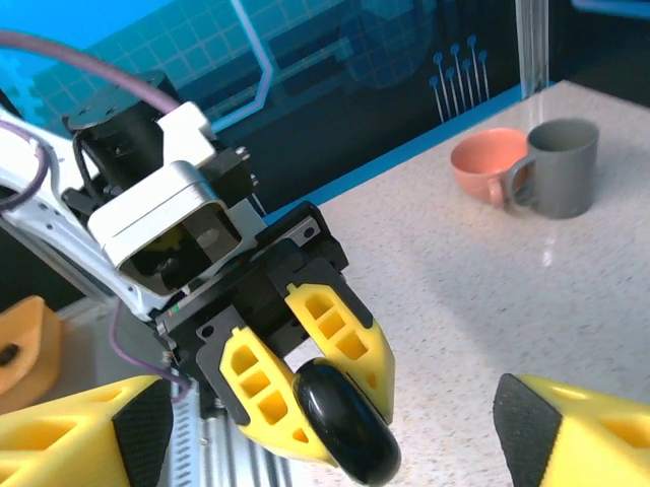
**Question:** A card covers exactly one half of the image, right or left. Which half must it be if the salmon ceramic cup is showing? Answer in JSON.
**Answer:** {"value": "left"}

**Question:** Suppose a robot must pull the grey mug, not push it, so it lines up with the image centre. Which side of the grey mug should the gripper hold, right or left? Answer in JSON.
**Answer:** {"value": "left"}

